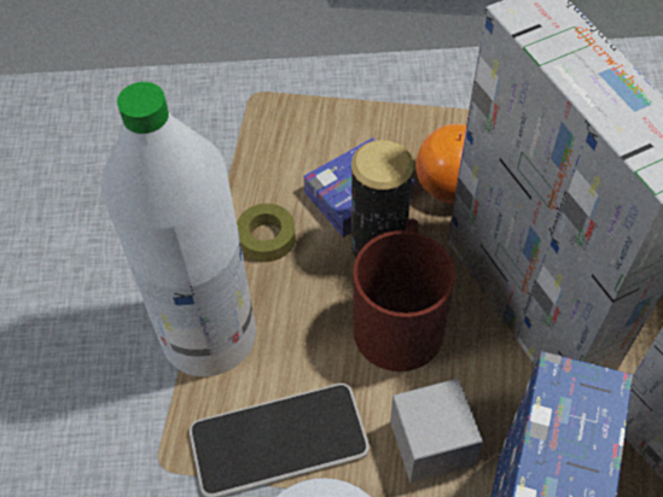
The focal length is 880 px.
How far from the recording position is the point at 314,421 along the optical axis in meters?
0.747

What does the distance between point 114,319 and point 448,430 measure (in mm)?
330

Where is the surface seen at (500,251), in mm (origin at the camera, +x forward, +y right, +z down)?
(752, 144, 3)

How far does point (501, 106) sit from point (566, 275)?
135 millimetres

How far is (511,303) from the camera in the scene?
774 mm

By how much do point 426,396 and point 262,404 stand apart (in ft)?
0.480

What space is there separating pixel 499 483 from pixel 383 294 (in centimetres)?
22.3

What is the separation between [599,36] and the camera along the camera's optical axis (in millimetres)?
594

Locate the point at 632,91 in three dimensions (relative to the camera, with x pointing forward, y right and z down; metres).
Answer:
(0.566, 0.193, -0.101)

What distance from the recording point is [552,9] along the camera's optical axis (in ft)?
1.999

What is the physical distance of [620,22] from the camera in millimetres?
2201

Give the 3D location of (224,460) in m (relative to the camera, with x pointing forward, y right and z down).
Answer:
(0.729, -0.090, 0.177)

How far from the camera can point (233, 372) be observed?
2.569ft

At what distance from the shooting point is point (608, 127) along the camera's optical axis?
55.0 centimetres

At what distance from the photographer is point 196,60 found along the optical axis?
2157mm

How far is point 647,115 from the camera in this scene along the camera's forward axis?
1.819 feet
